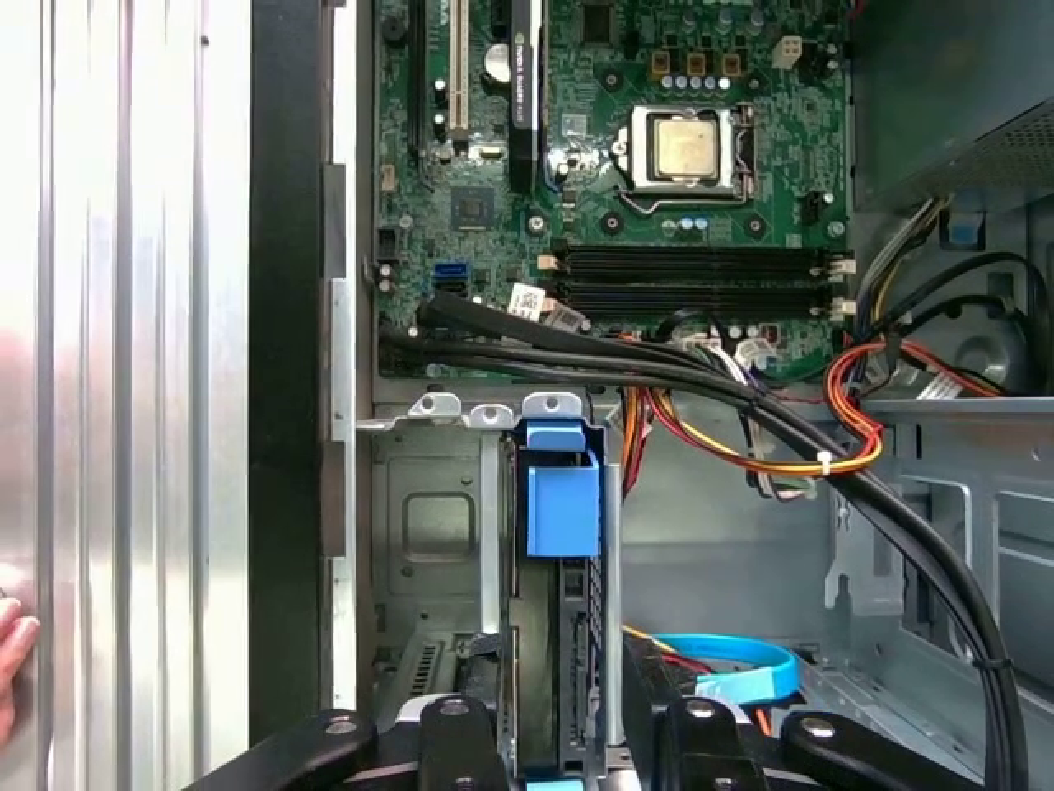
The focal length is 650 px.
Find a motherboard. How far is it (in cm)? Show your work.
Location: (601, 165)
Edge pixels: (377, 187), (847, 187)
Apparent size = 847 - 377 = 470 px
True size ~ 24.4 cm
Distance from the camera = focal length * true size / apparent size = 650 * 24.4 / 470 = 33.7 cm
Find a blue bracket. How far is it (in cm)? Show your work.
Location: (562, 493)
Edge pixels: (564, 421), (564, 556)
Apparent size = 556 - 421 = 135 px
True size ~ 3.9 cm
Distance from the camera = focal length * true size / apparent size = 650 * 3.9 / 135 = 18.8 cm
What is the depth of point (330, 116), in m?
0.18
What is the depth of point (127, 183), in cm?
33.9
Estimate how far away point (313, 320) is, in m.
0.17
